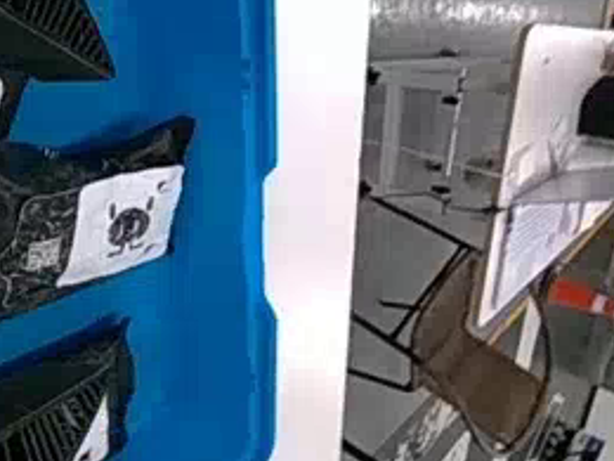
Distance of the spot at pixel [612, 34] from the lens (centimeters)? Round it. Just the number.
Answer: 125
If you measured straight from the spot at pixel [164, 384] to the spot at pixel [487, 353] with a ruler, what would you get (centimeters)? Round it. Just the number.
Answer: 175
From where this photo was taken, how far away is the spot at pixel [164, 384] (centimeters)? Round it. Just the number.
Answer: 34
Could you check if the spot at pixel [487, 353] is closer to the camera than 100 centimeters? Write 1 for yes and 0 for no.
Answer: 0
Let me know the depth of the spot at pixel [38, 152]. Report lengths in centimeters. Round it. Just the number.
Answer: 20
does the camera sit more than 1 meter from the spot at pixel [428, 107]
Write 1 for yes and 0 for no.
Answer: 1
